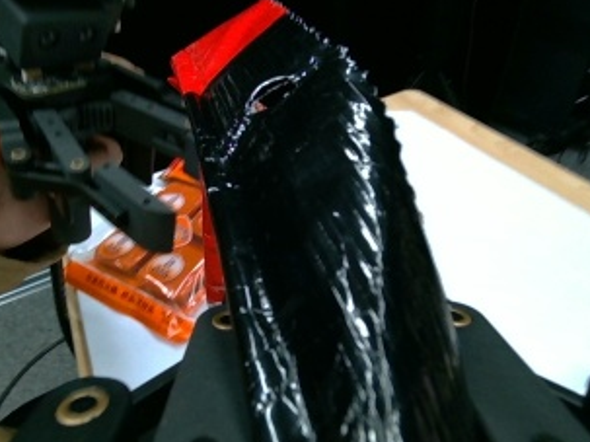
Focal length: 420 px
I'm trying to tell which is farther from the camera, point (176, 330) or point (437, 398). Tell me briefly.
Point (176, 330) is farther.
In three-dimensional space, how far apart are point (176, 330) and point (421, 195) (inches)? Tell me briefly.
12.1 inches or so.
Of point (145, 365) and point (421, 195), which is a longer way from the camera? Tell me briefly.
Point (421, 195) sits farther back.
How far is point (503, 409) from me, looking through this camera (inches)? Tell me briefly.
The depth is 2.5 inches.
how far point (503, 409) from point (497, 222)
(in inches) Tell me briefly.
Around 17.1 inches.
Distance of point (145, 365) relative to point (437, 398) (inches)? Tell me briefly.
Approximately 13.6 inches.
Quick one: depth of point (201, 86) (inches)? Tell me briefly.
Roughly 4.1 inches.
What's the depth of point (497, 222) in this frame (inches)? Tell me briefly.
It's roughly 18.0 inches from the lens.
